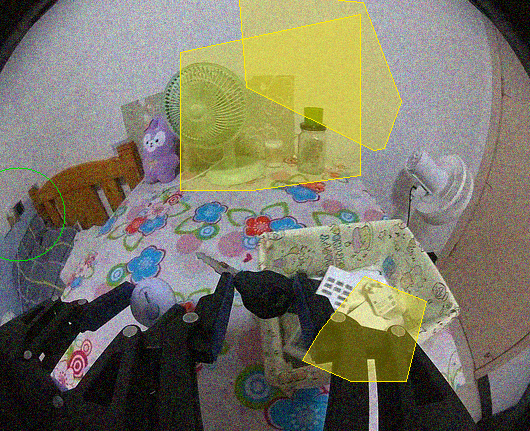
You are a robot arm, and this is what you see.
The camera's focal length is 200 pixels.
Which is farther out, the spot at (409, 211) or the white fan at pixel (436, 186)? spot at (409, 211)
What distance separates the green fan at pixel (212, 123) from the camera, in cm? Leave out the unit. 39.0
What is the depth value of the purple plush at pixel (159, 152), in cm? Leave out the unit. 53.3
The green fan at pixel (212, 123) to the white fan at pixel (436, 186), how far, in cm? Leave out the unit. 72.3
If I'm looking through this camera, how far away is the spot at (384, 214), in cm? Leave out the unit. 40.2
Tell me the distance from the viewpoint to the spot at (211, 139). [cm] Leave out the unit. 43.1
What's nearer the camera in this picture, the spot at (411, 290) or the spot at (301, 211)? spot at (411, 290)
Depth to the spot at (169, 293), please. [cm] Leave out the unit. 13.2
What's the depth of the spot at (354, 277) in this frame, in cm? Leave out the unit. 22.7
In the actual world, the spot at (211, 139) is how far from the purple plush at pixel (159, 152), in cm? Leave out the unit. 22.0
